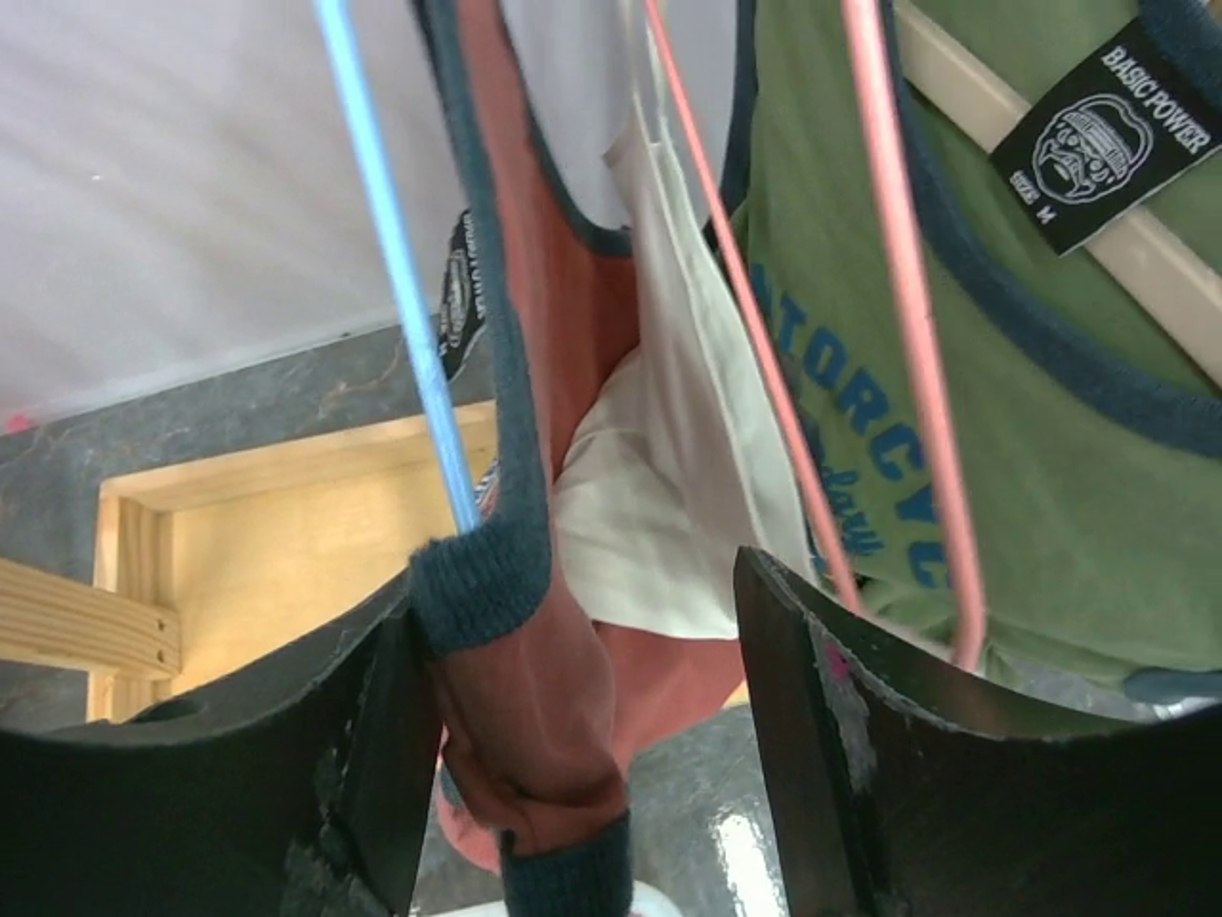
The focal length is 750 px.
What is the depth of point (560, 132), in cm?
50.9
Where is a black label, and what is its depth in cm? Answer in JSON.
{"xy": [1121, 125], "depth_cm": 18.5}
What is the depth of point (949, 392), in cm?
26.1
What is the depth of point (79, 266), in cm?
49.6
